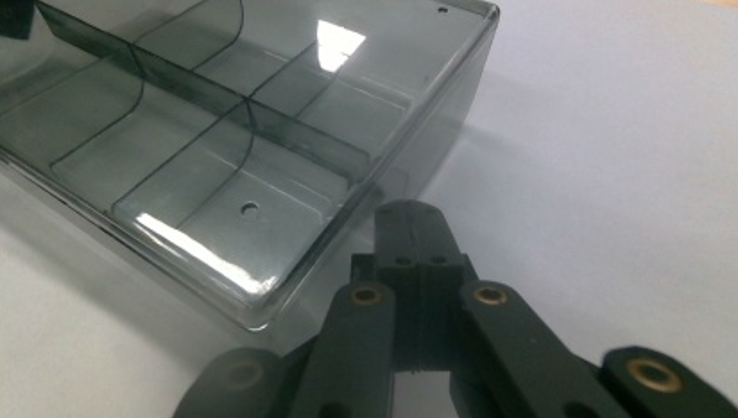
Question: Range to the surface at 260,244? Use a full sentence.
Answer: The z-distance from the camera to the surface at 260,244 is 109 mm.

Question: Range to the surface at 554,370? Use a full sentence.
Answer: The z-distance from the camera to the surface at 554,370 is 52 mm.

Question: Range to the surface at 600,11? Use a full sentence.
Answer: The z-distance from the camera to the surface at 600,11 is 220 mm.

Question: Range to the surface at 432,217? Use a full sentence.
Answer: The z-distance from the camera to the surface at 432,217 is 91 mm.

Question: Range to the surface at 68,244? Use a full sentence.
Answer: The z-distance from the camera to the surface at 68,244 is 115 mm.

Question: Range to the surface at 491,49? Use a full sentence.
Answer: The z-distance from the camera to the surface at 491,49 is 196 mm.

